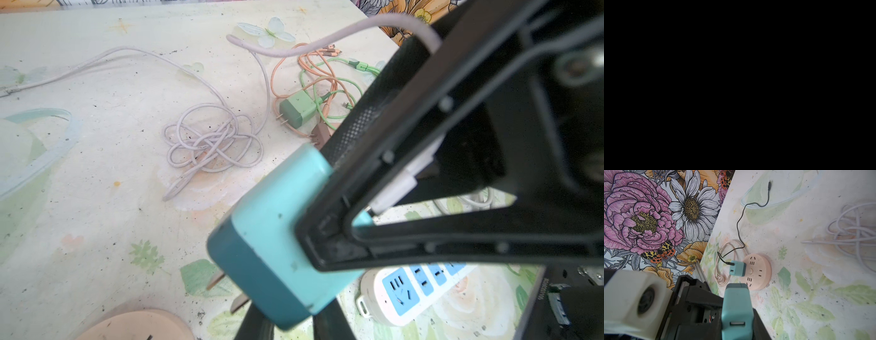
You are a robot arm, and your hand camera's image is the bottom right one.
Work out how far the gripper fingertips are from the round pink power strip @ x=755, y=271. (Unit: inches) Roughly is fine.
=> 7 in.
